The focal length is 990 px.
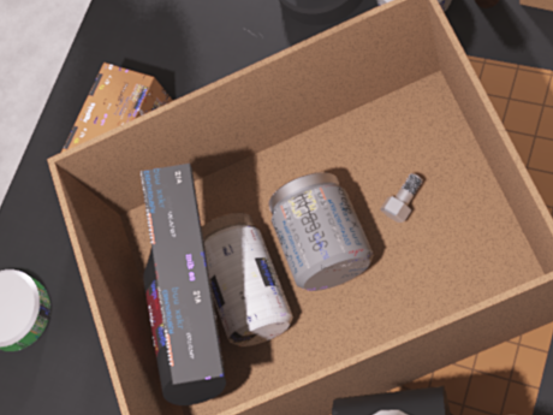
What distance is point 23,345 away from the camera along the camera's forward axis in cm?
107.3

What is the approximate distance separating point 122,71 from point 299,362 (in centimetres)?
37.1

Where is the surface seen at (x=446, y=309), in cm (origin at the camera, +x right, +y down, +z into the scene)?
(16.9, 10.1, 98.4)

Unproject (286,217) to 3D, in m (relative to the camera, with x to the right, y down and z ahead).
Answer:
(0.010, 0.009, 0.974)

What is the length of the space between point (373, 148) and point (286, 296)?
18.4 centimetres

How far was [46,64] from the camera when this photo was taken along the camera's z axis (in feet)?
7.54

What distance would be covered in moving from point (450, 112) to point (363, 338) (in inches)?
10.16

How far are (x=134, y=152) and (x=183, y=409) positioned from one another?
268 millimetres

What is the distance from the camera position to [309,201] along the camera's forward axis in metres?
0.97

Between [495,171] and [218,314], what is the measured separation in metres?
0.32

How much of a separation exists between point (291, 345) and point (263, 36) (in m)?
0.36

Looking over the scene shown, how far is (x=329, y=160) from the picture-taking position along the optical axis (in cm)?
106.5

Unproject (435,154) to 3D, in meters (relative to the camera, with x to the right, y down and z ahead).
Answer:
(0.168, -0.056, 1.038)

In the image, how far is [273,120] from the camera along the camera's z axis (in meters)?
1.03

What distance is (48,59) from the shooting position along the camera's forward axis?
2301 mm

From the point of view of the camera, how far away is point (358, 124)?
3.512 feet

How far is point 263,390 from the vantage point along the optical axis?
1.00 metres

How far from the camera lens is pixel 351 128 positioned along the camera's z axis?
3.514 feet
